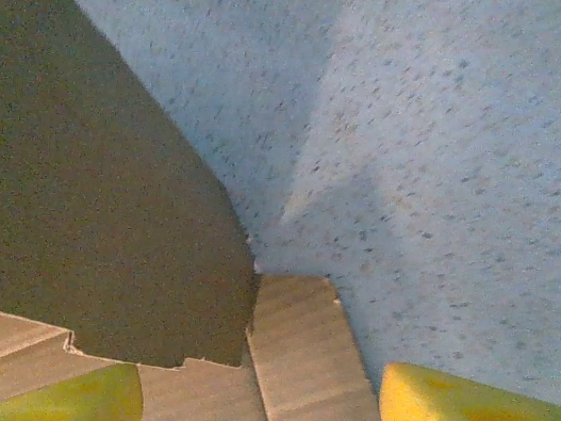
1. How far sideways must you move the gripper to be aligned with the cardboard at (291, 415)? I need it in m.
Right 0.014 m
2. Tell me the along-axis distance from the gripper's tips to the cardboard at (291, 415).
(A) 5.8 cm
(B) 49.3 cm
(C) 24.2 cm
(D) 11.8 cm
A
